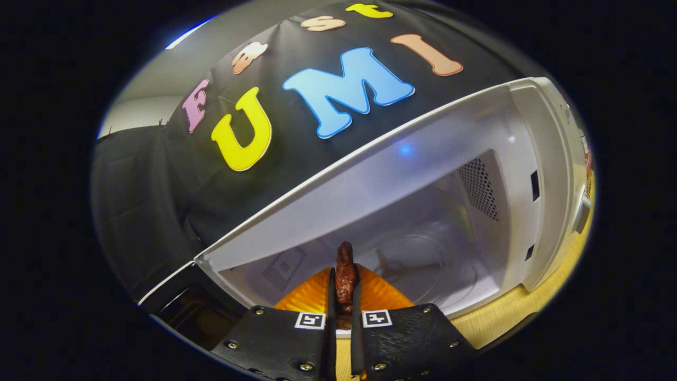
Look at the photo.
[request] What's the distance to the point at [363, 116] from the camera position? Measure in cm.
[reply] 43.8
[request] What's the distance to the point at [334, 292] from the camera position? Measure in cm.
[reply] 9.4
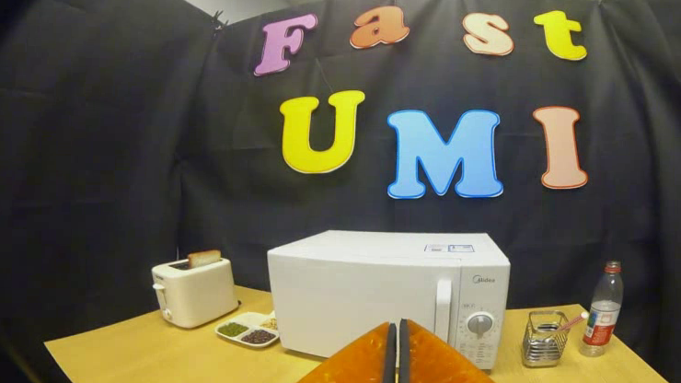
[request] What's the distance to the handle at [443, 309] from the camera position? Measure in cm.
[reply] 37.6
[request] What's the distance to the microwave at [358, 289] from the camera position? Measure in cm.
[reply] 43.8
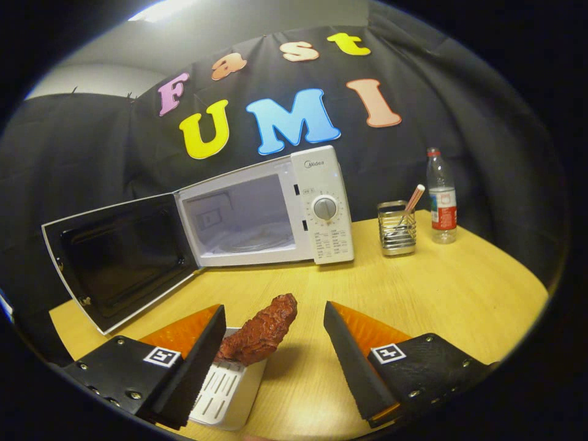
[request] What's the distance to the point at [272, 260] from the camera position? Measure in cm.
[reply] 40.4
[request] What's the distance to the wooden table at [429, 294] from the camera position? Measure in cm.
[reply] 20.1
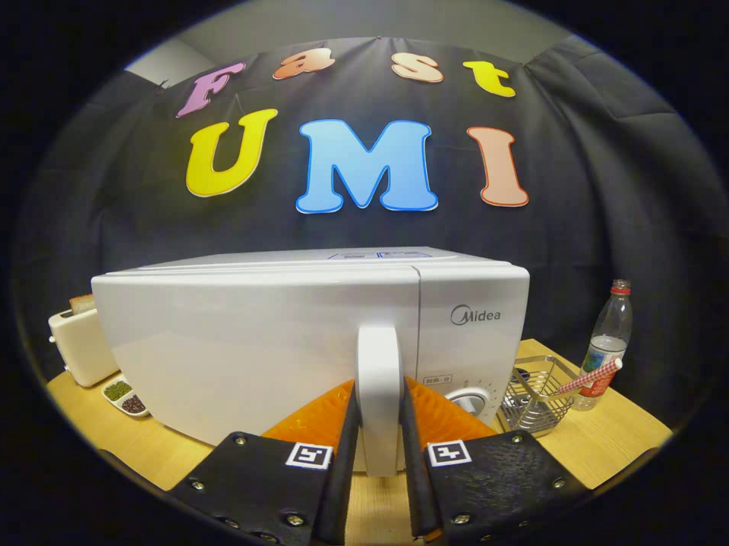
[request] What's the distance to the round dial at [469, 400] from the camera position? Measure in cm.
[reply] 12.9
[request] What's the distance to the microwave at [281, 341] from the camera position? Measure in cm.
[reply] 13.2
